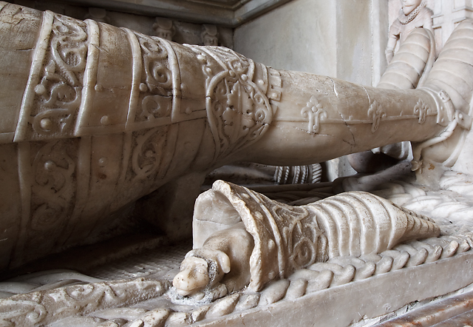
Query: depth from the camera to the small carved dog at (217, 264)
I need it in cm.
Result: 56.5
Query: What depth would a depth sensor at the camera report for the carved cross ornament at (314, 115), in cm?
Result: 81.9
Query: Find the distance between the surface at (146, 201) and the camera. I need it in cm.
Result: 84.7
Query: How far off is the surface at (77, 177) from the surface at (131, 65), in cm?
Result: 15.7
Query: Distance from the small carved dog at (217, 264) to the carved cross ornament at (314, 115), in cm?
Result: 35.1
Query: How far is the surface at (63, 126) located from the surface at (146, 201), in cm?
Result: 27.8
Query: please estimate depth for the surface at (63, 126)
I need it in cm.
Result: 59.7
